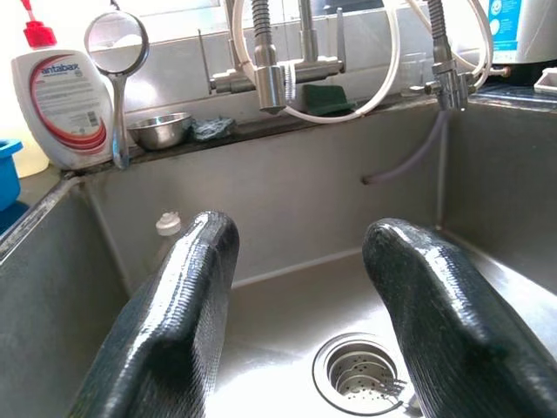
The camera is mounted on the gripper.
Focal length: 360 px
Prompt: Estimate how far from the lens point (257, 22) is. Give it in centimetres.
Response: 28.0 centimetres

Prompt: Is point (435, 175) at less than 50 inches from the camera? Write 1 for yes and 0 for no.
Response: 1

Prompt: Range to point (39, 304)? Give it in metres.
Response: 0.282 metres

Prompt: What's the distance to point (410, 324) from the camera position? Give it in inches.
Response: 3.0 inches

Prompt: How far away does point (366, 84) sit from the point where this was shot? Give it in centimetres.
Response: 56.3 centimetres

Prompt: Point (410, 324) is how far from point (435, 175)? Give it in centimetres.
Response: 56.4 centimetres

